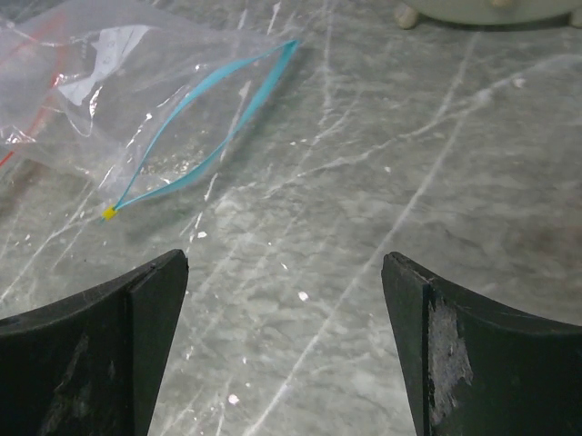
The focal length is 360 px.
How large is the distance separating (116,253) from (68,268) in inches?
2.14

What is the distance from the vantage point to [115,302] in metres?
0.091

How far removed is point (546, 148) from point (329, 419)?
0.271 metres

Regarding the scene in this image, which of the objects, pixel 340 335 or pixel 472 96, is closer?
pixel 340 335

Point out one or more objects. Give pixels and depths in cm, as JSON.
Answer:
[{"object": "red-orange zip", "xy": [27, 54], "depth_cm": 38.2}]

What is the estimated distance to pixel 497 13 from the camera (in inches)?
12.07

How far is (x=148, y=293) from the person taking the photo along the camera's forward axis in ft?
0.367

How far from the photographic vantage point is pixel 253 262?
0.309 meters

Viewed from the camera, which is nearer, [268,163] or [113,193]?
[268,163]

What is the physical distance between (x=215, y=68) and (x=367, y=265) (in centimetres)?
25.1

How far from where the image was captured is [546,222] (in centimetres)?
26.7

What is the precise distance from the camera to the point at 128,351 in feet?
0.323

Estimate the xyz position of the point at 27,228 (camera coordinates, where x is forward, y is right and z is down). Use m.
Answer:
(0.381, -0.291, 0.014)

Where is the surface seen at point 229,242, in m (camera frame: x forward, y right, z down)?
(0.321, -0.061, 0.025)

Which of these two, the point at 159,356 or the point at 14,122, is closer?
the point at 159,356

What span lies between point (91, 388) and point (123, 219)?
0.307m

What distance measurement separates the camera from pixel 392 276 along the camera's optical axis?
0.135m

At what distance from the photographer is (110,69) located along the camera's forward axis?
0.371 m
